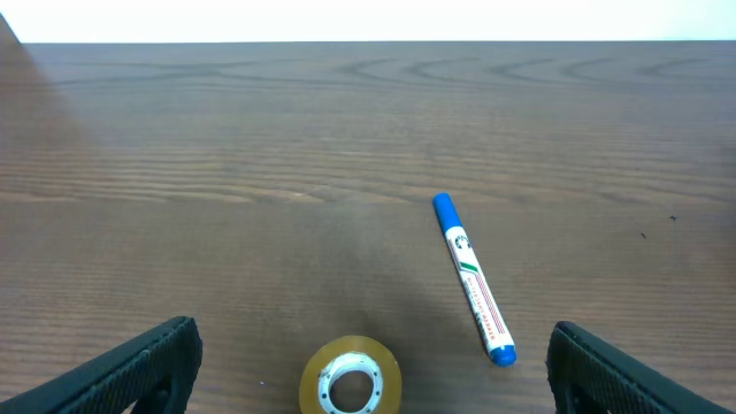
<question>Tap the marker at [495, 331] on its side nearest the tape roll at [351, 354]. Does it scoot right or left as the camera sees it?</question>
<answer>right</answer>
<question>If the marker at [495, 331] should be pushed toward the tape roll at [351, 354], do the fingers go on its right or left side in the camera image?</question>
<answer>right</answer>
